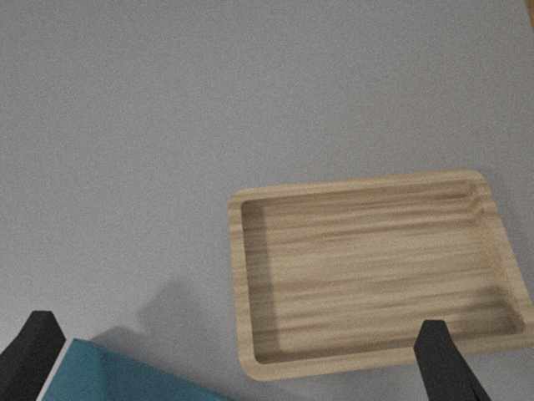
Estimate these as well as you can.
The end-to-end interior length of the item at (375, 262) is 0.08 metres.
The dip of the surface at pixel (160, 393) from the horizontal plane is 0°.
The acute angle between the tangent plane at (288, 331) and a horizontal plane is 0°.
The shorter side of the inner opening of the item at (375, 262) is 0.05 metres.
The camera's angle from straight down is 23°.
